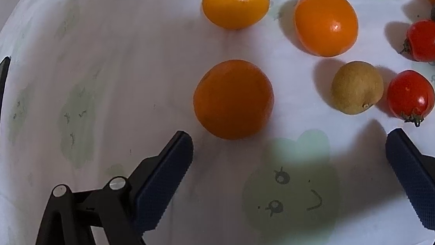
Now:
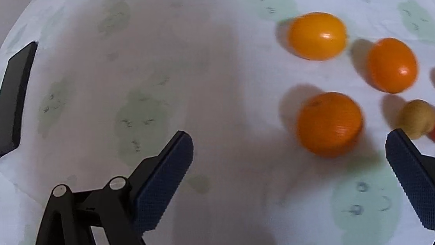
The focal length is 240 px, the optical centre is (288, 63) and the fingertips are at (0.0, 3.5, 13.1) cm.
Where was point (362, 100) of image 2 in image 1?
[287, 69]
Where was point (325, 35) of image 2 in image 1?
out of view
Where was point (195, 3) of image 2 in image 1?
out of view
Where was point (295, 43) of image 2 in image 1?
[208, 12]
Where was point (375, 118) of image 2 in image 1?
[302, 91]
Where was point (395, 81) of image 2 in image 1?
[325, 41]
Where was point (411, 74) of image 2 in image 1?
[346, 30]
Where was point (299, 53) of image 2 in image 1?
[217, 24]
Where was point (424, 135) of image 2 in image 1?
[372, 107]
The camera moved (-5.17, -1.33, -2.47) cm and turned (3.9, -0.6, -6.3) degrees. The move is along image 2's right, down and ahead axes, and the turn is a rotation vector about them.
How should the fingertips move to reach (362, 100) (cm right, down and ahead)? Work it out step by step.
Match in image 1: (287, 69)
Lens distortion: small
Without the rotation = (287, 69) rotated by (-3.9, 0.6, 6.3) degrees = (288, 85)
Disparity in x = 288 - 362 = -74 px
Pixels from centre = 288 - 288 = 0 px
Depth = (focal length * move right - pixels from centre * move ahead) / disparity = (240 * (-5.17) - 0 * (-2.47)) / (-74) = (-1240.8 - 0) / (-74) = -1240.8 / (-74) = 16.8 cm
Right of the camera ~ 5.4 cm
Down from the camera ~ 2.7 cm
From the fingertips = (right, down, depth) - fingertips = (5.4, 2.7, 16.8) - (0.0, 3.5, 13.1) = (5.4, -0.8, 3.7) cm
Between the fingers? no
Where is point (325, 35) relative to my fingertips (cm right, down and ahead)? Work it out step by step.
Match in image 1: out of view, so can't triangulate
Depth by eye ~ 16.7 cm
Right of the camera = (x - centre x) * depth / focal length = (325 - 288) * 16.7 / 240 = 2.6 cm
Down from the camera = (y - centre y) * depth / focal length = (35 - 63) * 16.7 / 240 = -1.9 cm
From the fingertips = (right, down, depth) - fingertips = (2.6, -1.9, 16.7) - (0.0, 3.5, 13.1) = (2.6, -5.4, 3.6) cm
Between the fingers? no
